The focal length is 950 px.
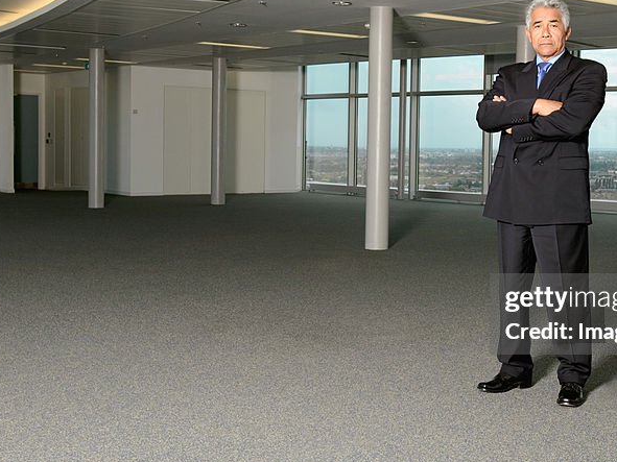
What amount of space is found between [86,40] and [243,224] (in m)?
5.25

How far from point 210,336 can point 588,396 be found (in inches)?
103

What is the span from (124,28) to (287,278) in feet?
26.7

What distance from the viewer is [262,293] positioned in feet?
26.8

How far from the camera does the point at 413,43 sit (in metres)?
17.6

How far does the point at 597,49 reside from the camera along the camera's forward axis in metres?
18.3

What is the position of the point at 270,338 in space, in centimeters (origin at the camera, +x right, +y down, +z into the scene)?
(-24, 70, 629)

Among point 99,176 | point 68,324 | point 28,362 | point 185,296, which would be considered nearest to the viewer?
point 28,362

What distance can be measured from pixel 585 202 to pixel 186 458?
210 centimetres

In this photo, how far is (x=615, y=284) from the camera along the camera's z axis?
8995mm

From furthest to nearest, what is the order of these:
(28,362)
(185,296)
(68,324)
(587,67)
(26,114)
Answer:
(26,114) → (185,296) → (68,324) → (28,362) → (587,67)

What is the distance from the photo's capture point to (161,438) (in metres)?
4.15

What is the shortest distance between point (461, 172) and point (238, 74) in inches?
244

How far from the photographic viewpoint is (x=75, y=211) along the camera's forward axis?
18.1 meters

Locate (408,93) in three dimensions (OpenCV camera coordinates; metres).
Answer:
(2.43, -3.34, 22.82)

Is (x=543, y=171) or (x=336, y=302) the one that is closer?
(x=543, y=171)

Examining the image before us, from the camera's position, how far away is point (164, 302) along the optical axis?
769 cm

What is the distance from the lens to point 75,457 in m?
3.90

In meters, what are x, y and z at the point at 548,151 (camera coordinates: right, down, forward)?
(1.12, -0.37, 4.37)

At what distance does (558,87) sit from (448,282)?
4.69 metres

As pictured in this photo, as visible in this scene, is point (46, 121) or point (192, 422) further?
point (46, 121)

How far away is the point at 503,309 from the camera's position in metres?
4.70

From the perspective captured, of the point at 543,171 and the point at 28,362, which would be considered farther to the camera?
the point at 28,362
